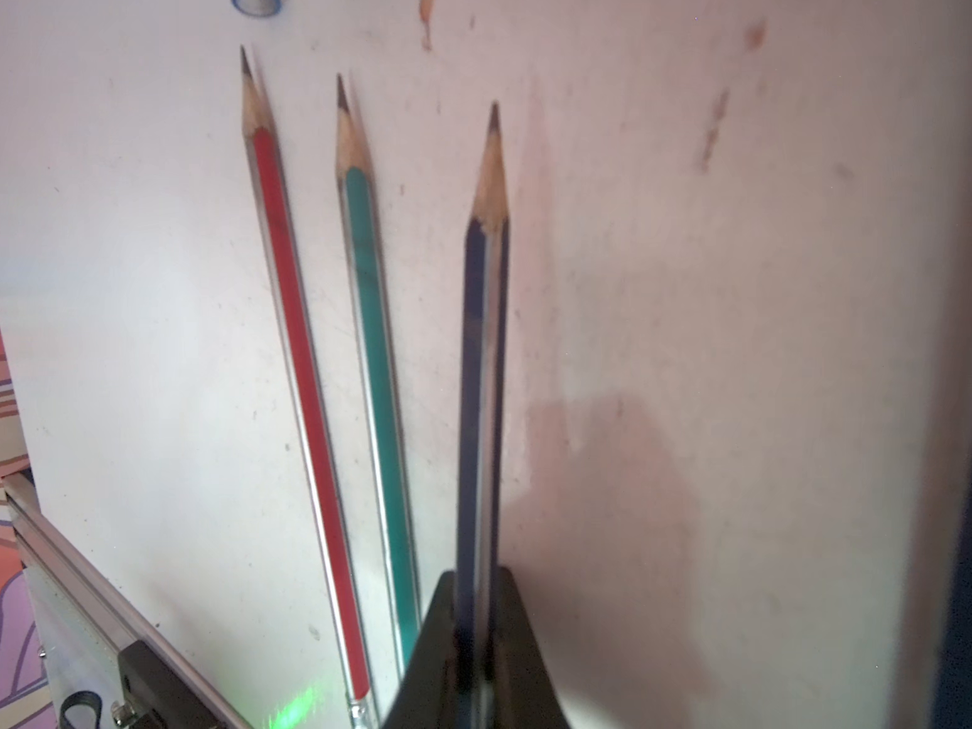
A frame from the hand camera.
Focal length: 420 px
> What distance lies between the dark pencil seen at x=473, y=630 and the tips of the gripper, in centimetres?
2.3 cm
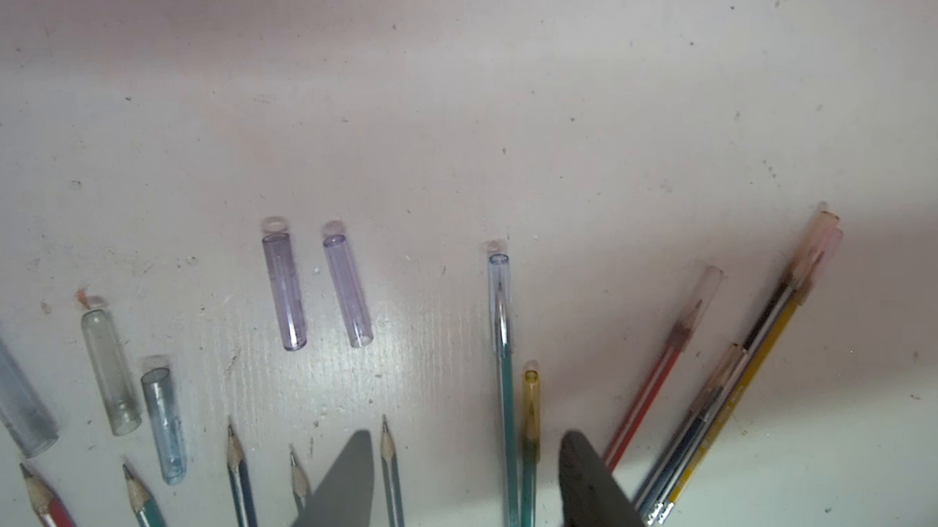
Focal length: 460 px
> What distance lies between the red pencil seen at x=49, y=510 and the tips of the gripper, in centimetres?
20.2 cm
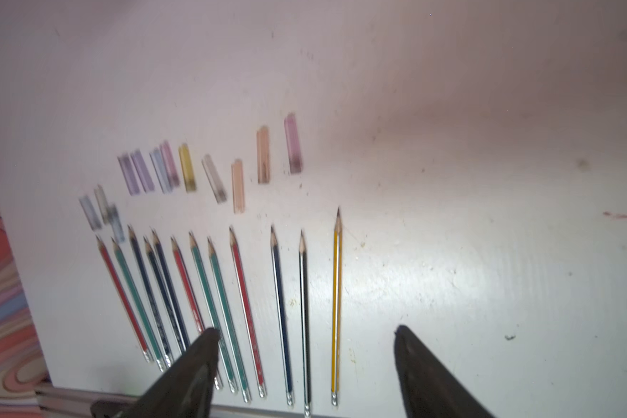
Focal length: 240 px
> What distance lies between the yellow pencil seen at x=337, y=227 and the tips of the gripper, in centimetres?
13.1 cm
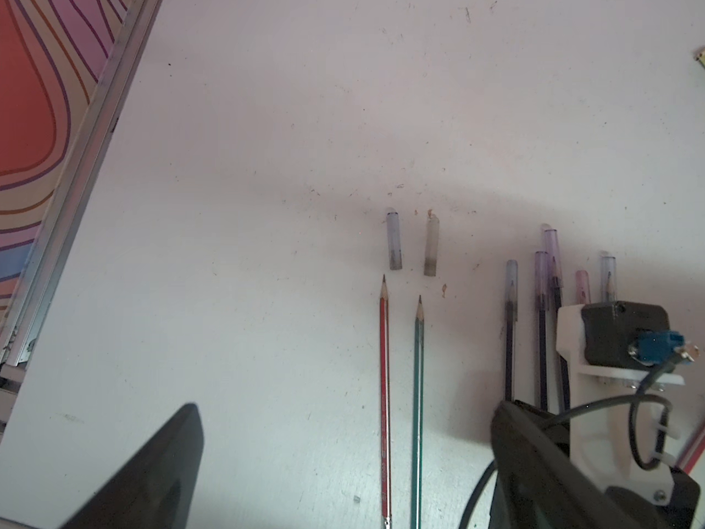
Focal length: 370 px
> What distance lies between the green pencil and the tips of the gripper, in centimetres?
22.3 cm
